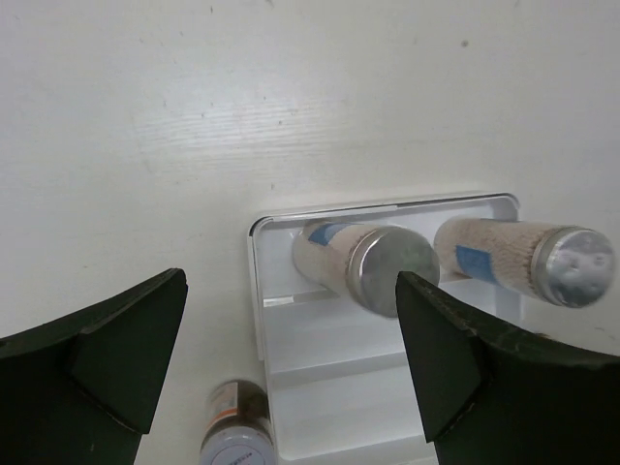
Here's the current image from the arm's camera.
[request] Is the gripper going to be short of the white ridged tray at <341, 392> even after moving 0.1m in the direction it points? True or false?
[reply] False.
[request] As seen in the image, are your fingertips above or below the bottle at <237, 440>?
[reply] Above.
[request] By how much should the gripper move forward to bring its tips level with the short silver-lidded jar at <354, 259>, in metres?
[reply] ~0.057m.
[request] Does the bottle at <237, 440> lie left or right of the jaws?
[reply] Left.
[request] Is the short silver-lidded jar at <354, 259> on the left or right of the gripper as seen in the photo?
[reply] Right.
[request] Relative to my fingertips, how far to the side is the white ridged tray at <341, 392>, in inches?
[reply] Right by 1.8in.
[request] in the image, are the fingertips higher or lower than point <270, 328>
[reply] Higher.
